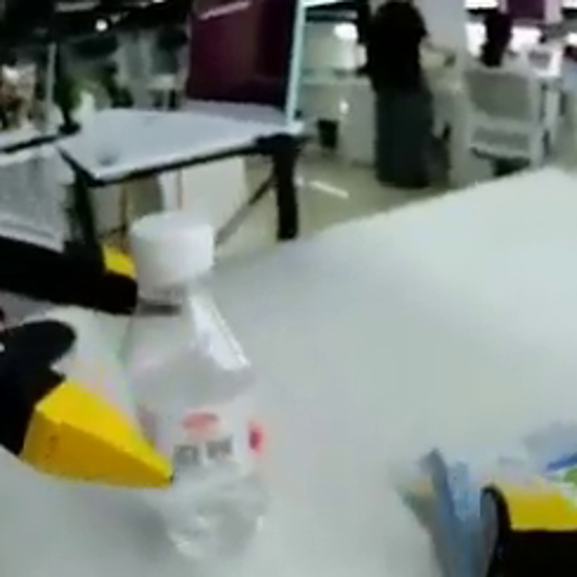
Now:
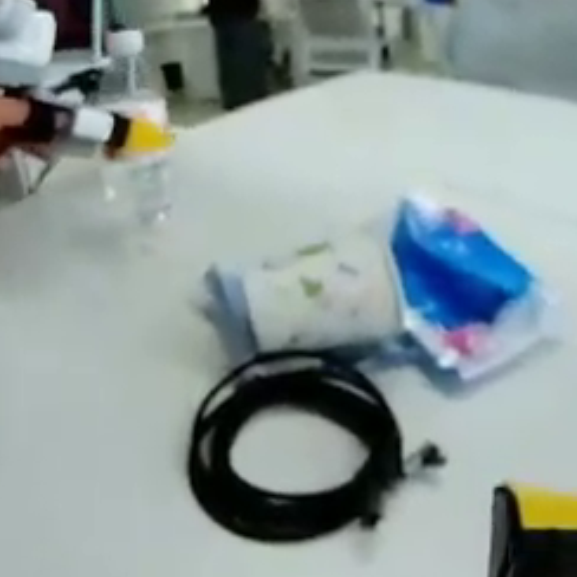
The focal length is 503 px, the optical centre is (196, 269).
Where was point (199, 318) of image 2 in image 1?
[412, 515]
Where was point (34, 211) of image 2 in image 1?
hidden
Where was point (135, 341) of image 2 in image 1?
[325, 529]
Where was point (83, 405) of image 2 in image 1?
out of view
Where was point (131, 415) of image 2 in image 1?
out of view
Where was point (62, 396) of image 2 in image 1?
out of view
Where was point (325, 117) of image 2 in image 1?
[521, 224]
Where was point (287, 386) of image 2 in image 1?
out of view
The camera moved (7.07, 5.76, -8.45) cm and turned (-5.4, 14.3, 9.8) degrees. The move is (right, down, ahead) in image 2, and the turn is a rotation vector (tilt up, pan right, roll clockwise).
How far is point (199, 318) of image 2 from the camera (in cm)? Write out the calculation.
Same point in image 1: (412, 515)
Lens distortion: too large to triangulate
Estimated depth ≈ 36.3 cm
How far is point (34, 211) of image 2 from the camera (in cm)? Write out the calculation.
Same point in image 1: hidden, so can't triangulate
Estimated depth ≈ 60.7 cm
